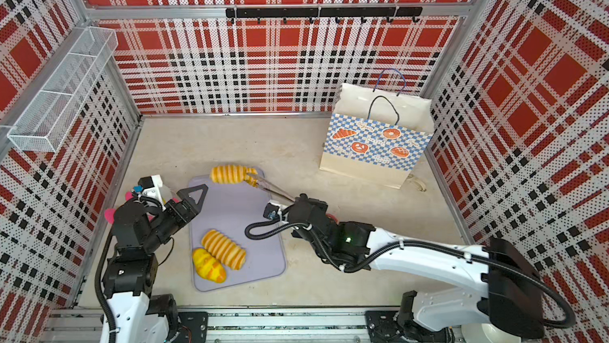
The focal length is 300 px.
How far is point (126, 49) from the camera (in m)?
1.031
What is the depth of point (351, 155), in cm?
95.5
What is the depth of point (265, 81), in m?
1.172
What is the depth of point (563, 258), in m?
0.665
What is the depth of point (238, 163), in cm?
107.4
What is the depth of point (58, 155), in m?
0.810
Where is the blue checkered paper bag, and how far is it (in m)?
(377, 133), 0.865 m
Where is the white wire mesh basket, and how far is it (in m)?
(43, 126), 0.692 m
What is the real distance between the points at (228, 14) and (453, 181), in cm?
94.8
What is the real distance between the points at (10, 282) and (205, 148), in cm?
66.0
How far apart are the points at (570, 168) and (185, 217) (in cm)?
84.9
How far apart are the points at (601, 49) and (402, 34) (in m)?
0.496
